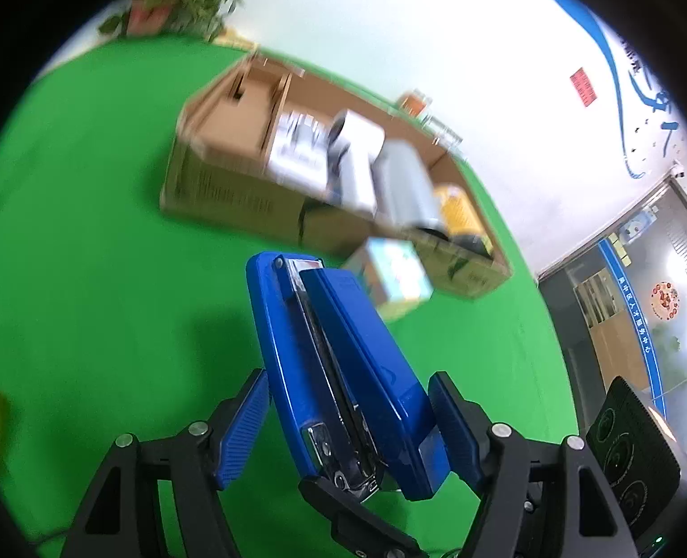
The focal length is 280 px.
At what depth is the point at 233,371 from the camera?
0.560ft

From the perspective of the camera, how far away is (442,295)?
1.159 feet

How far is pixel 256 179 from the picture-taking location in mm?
195

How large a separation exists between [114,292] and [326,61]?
1000 mm

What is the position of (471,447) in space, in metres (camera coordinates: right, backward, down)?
(0.037, -0.061, 0.047)

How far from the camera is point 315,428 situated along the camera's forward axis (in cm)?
10.1

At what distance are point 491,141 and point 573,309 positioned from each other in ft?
5.529

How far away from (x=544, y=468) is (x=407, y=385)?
0.211ft

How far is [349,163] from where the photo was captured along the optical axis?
0.255 m

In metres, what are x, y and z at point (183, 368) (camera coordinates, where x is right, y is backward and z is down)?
(-0.106, -0.152, 0.057)

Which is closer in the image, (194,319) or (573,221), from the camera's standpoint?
(194,319)

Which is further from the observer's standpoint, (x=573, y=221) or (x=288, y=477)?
(x=573, y=221)

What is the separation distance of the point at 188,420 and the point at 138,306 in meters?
0.085

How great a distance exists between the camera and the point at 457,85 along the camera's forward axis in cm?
82.2

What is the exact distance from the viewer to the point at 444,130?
91.4cm

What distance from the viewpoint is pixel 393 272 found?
220 mm

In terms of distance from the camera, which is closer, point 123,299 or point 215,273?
point 123,299

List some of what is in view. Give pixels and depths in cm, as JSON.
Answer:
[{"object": "blue stapler", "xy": [343, 361], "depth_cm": 11.6}]
